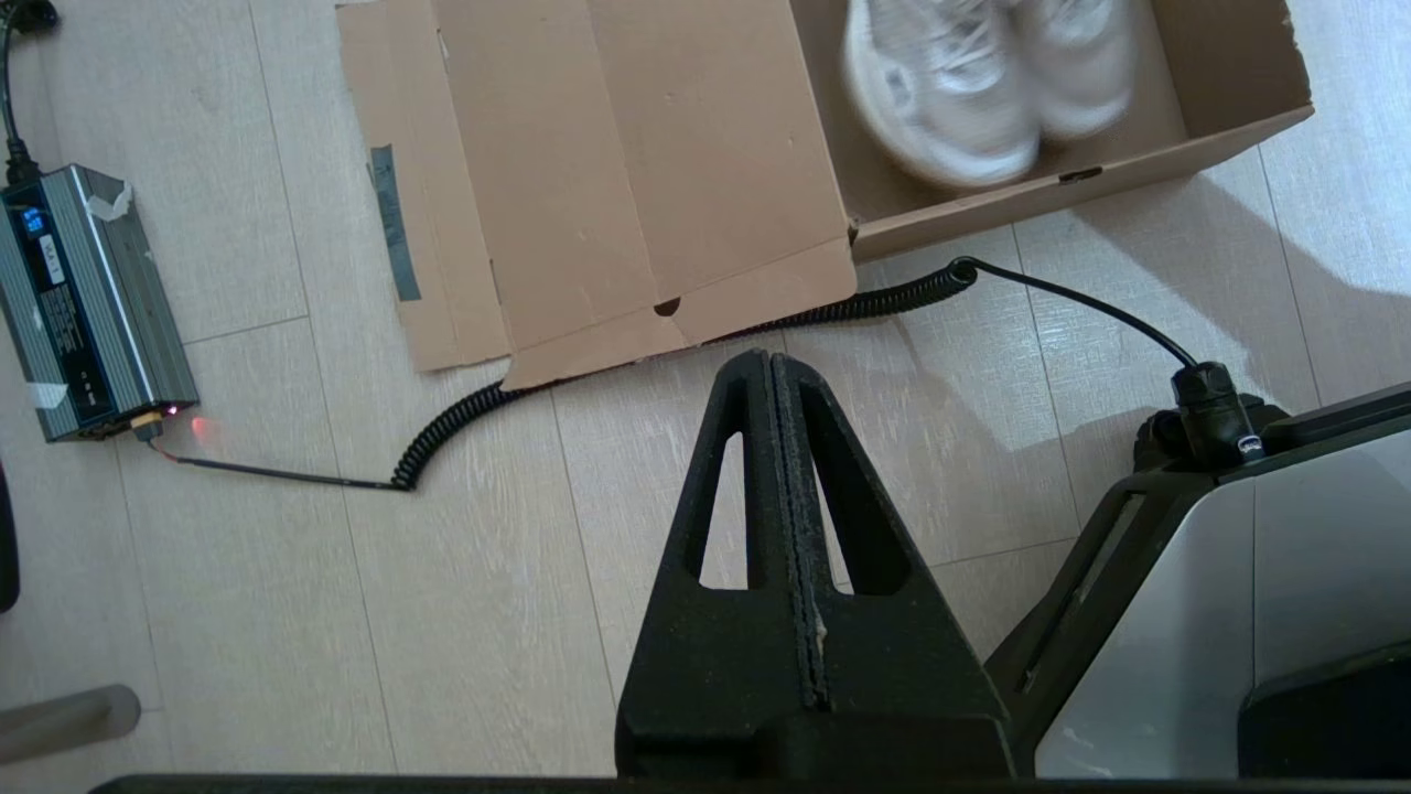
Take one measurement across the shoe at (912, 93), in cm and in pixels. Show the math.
True size ~ 12.7 cm
Edges: (849, 93), (1024, 93)
Apparent size = 1024 - 849 = 175 px
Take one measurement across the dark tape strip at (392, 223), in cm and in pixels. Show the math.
True size ~ 14.7 cm
Edges: (378, 147), (408, 300)
Apparent size = sqrt((408 - 378)**2 + (300 - 147)**2) = 156 px
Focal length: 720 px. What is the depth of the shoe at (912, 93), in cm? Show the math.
Depth = focal length * true size / apparent size = 720 * 12.7 / 175 = 52.3 cm
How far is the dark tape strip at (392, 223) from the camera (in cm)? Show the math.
Depth = focal length * true size / apparent size = 720 * 14.7 / 156 = 67.8 cm
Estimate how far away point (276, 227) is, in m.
0.681
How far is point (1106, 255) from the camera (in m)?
0.607
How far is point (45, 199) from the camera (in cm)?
64.3
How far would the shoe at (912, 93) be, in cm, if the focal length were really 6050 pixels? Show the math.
Depth = focal length * true size / apparent size = 6050 * 12.7 / 175 = 439.1 cm
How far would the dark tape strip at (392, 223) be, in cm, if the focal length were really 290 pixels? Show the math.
Depth = focal length * true size / apparent size = 290 * 14.7 / 156 = 27.3 cm
